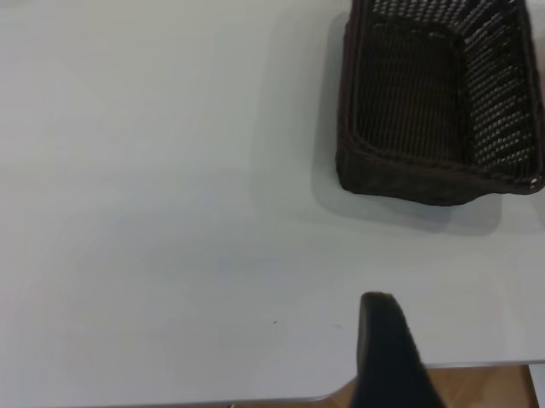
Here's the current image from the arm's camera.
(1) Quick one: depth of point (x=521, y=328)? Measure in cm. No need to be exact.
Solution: 50
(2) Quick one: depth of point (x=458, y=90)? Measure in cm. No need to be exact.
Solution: 63
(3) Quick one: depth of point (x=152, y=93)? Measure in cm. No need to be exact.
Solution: 59
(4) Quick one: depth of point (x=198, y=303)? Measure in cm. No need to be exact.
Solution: 48
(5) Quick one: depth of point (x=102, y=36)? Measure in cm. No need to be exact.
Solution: 62
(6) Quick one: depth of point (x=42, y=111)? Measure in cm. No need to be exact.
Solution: 56
